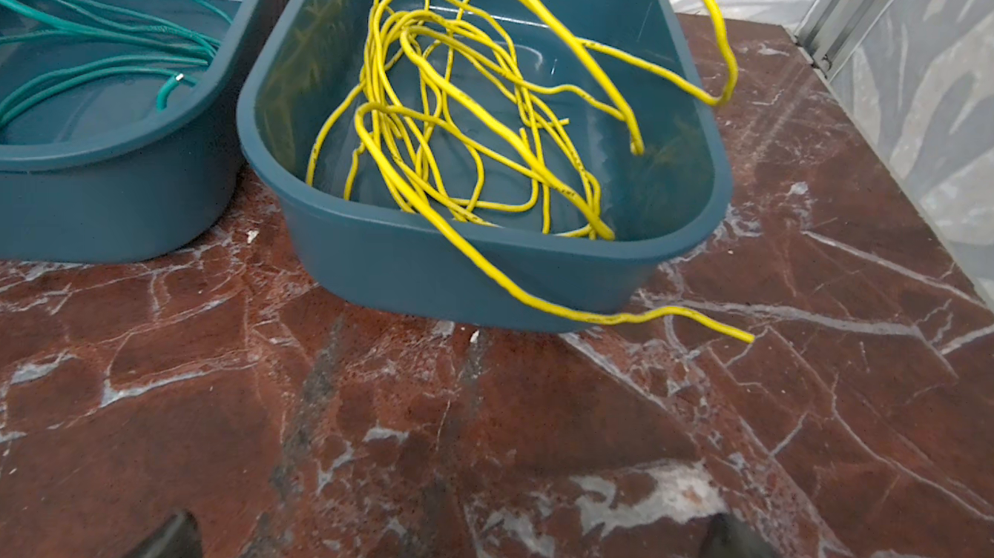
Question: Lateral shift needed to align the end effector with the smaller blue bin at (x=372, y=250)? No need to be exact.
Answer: left: 0.02 m

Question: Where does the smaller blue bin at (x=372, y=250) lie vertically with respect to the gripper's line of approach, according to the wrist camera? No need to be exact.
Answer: up: 0.02 m

